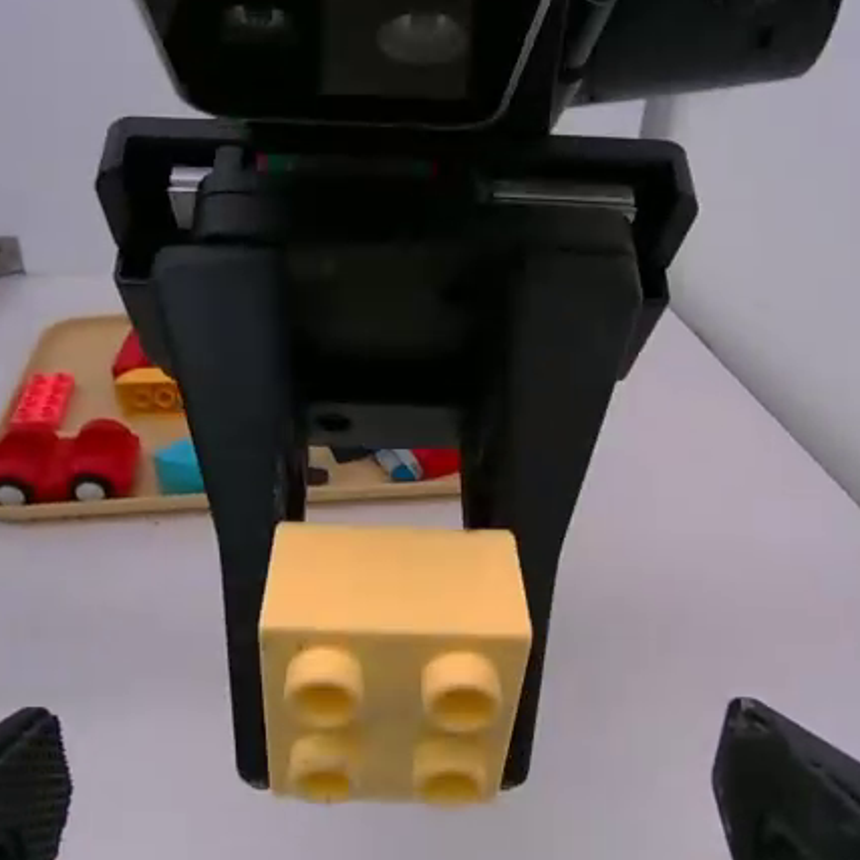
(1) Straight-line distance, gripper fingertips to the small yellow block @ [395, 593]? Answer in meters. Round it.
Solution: 0.02 m
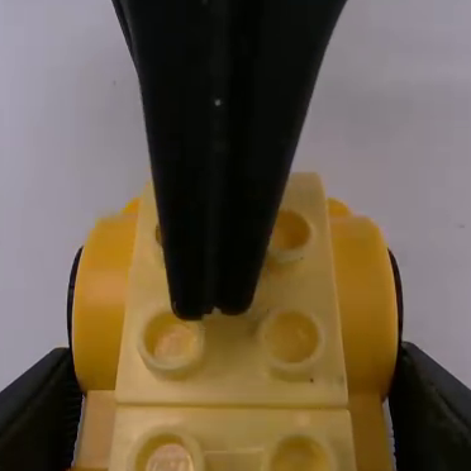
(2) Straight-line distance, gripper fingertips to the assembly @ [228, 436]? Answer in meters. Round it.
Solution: 0.03 m
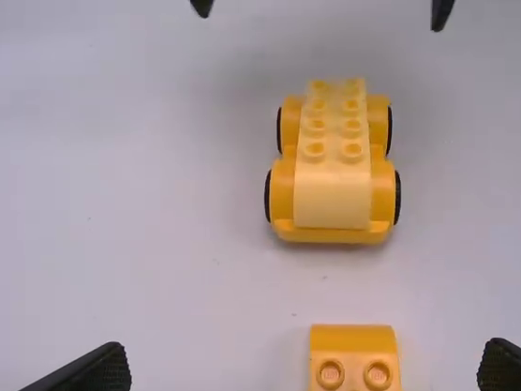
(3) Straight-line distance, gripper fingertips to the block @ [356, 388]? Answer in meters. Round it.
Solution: 0.04 m
